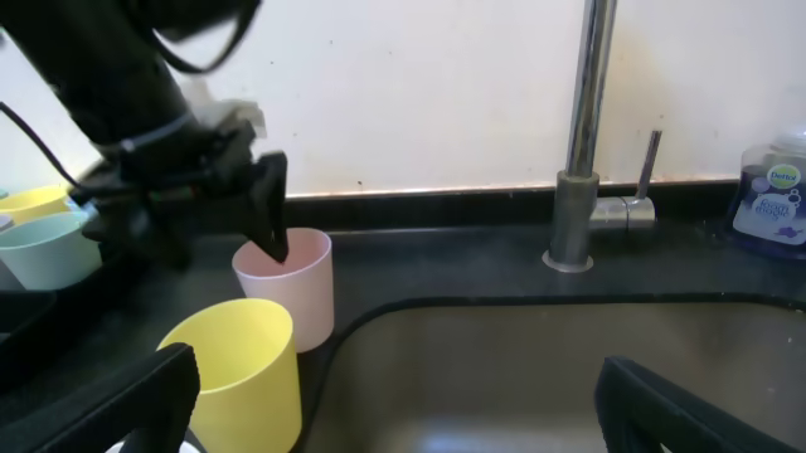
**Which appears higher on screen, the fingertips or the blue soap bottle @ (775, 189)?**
In the photo, the blue soap bottle @ (775, 189) appears higher than the fingertips.

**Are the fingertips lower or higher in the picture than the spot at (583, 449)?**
In the picture, the fingertips appear higher than the spot at (583, 449).

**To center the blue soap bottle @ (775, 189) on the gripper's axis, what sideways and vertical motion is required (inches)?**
Shift 13.4 inches right and 2.8 inches down.

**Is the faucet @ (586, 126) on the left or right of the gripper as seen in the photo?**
Easy: right.

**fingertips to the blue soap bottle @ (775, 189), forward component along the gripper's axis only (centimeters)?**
Around 28.4 centimeters to go.

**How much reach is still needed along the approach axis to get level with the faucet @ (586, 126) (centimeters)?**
Around 27.1 centimeters forward.

